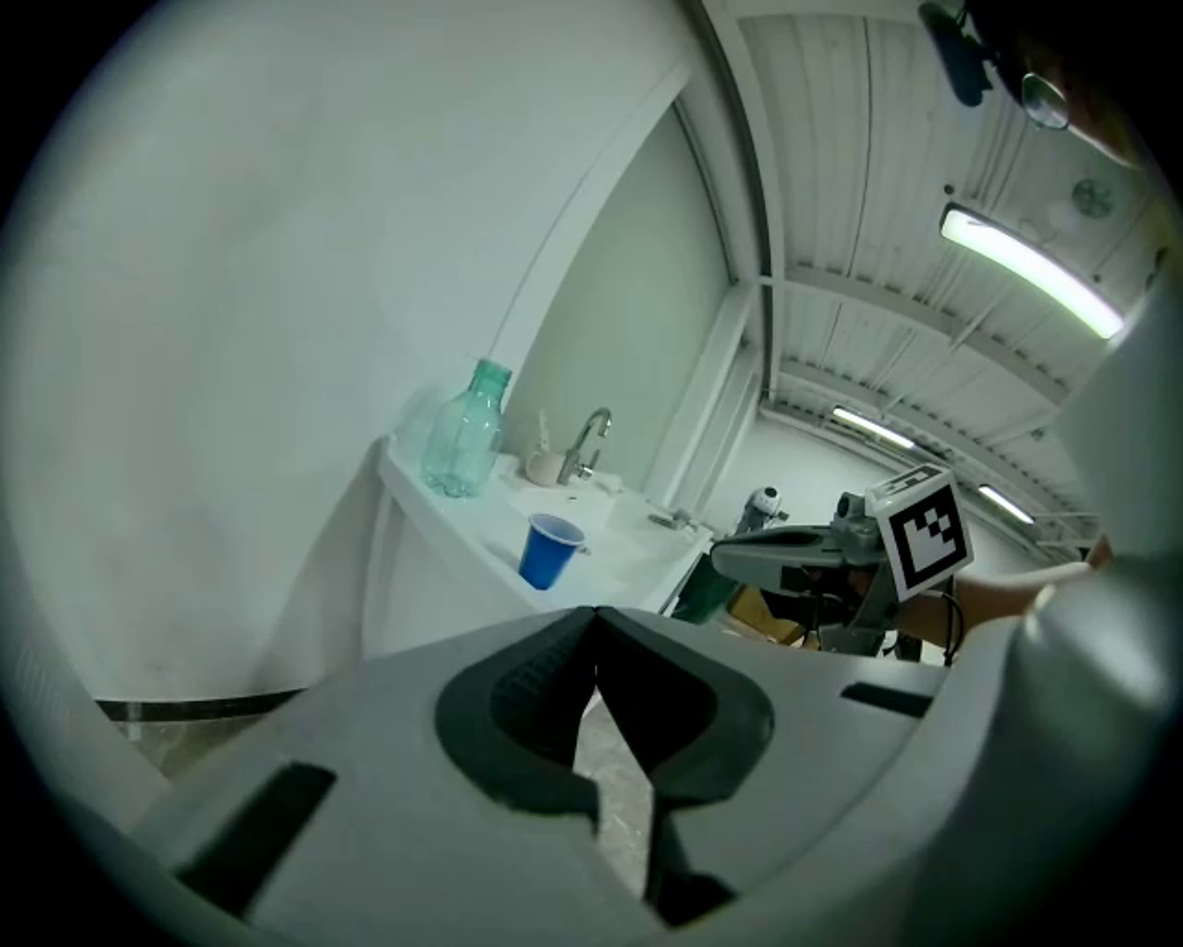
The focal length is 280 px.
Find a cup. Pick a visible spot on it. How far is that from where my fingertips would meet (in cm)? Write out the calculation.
Where the fingertips would meet: pixel (610, 597), depth ≈ 11.0 cm
Cup: pixel (548, 548), depth ≈ 30.7 cm
Forward = object depth - fingertip depth = 30.7 - 11.0 = 19.7 cm
Right of the fingertips ≈ -5.8 cm
Down from the fingertips ≈ 3.6 cm
Distance = √(forward² + right² + down²) = √(19.7² + (-5.8)² + 3.6²) = 20.8 cm
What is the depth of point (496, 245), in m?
0.459
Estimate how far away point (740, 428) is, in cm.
354.8
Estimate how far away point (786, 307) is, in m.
2.331
